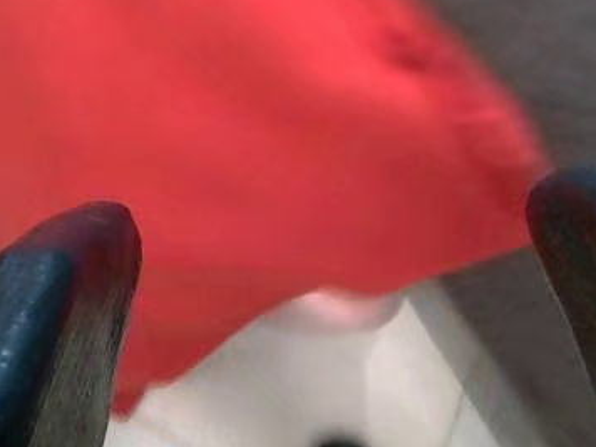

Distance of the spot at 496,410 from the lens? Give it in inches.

24.3

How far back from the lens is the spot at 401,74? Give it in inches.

7.2

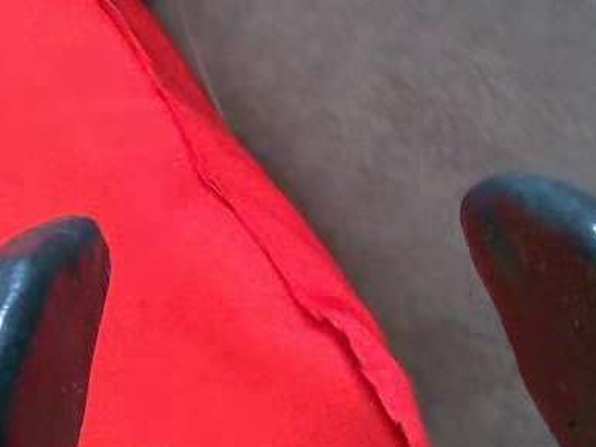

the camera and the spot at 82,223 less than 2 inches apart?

No

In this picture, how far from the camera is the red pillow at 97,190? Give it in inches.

8.9

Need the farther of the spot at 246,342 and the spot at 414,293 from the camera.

spot at 414,293

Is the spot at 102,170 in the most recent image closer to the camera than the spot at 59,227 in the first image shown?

No

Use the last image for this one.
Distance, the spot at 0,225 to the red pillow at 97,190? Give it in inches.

2.2

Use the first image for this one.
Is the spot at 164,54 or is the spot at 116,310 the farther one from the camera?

spot at 164,54

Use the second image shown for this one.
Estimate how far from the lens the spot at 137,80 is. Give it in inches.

9.5

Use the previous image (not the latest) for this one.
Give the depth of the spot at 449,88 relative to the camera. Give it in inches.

7.3

